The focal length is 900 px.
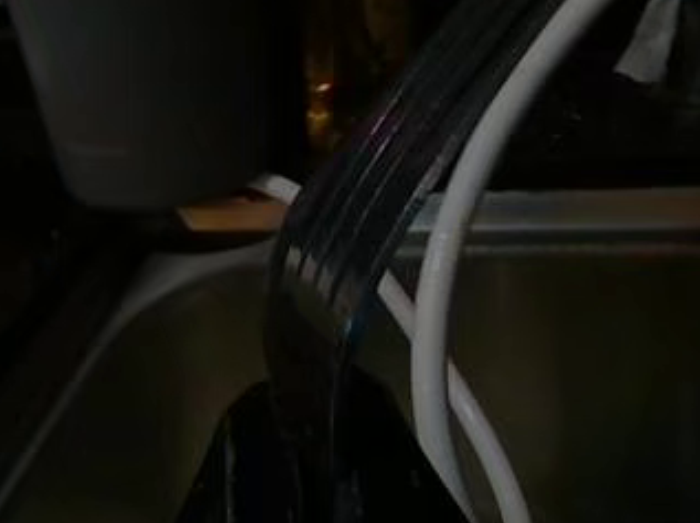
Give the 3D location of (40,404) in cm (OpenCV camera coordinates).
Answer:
(-11.5, 5.3, 31.3)

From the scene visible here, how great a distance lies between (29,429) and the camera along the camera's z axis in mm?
304

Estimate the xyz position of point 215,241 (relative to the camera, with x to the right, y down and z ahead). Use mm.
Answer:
(-64, -10, 407)

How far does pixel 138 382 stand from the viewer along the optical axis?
37.0cm

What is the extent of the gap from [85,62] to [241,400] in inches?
12.24

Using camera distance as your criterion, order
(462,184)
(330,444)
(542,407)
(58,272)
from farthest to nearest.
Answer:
(542,407) → (58,272) → (462,184) → (330,444)

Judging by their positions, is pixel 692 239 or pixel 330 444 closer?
pixel 330 444

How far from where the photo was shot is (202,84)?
1.240 feet

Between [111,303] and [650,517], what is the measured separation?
0.271 meters

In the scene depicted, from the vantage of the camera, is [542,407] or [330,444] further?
[542,407]

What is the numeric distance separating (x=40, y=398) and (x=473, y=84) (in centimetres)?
27.3

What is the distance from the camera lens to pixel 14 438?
296mm

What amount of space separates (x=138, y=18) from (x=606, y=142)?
0.681 ft

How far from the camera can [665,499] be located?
431 millimetres

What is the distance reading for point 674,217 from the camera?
1.242ft

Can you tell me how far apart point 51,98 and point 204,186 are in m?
0.079

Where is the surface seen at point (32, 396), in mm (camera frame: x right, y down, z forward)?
(-118, 49, 312)

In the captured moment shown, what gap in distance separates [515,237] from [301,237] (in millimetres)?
311

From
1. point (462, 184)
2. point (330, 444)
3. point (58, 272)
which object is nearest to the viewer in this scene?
point (330, 444)

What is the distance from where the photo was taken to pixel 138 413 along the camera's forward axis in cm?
36.9

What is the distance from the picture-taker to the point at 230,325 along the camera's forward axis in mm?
394

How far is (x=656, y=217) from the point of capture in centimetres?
38.0

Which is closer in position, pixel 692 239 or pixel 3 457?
pixel 3 457
